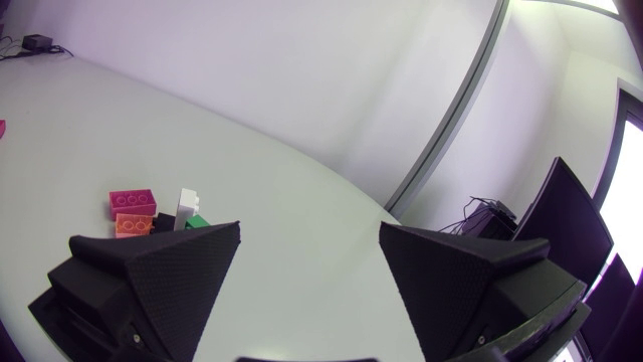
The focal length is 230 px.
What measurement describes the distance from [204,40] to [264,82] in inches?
10.16

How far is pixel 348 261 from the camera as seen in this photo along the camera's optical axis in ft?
1.237

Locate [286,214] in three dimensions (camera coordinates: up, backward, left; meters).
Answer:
(-0.084, -0.416, 0.048)

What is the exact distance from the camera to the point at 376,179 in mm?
939

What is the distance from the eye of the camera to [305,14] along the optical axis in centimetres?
61.6

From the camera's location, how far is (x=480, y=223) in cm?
76.1

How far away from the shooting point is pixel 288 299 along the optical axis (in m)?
0.251

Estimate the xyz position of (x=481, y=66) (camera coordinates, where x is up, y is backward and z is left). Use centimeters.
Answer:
(31.5, -50.9, -51.8)

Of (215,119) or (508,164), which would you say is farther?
(508,164)

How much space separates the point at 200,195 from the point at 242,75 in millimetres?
489

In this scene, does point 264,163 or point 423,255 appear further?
point 264,163

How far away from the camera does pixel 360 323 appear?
25.9 centimetres

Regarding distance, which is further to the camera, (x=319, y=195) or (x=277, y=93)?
(x=277, y=93)

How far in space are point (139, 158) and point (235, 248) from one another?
341mm

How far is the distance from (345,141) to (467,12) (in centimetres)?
82.8

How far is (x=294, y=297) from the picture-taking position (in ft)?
0.847

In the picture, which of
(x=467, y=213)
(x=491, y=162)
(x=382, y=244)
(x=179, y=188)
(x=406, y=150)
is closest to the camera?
(x=382, y=244)

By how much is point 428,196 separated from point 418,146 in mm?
307

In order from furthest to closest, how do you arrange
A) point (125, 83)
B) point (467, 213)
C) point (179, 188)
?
point (467, 213)
point (125, 83)
point (179, 188)

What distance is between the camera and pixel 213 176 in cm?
39.9

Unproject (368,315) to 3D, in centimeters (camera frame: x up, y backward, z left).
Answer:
(-21.2, -27.8, -8.0)

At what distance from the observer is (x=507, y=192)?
1.194m

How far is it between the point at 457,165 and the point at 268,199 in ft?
3.279
